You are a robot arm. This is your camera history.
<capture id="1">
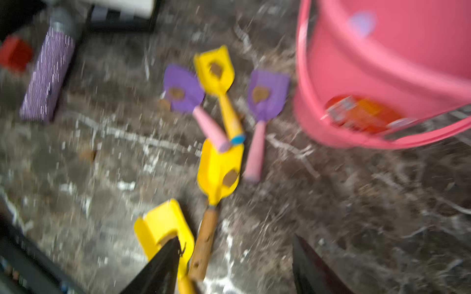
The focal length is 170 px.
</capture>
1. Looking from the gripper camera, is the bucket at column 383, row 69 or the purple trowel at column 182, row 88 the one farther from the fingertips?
the purple trowel
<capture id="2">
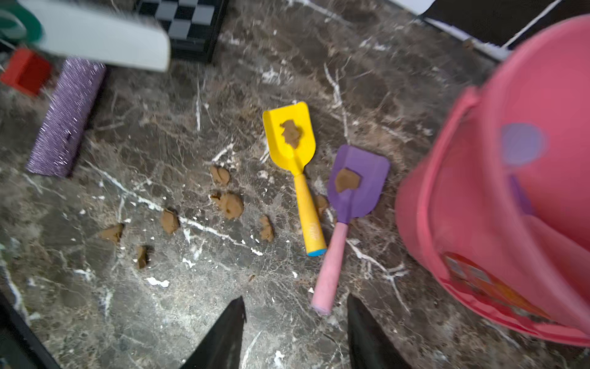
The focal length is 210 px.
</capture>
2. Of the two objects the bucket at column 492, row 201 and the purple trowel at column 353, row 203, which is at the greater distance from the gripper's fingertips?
the purple trowel
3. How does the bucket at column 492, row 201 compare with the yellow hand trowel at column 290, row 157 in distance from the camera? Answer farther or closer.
closer
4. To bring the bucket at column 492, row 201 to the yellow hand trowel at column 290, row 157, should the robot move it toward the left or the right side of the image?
left
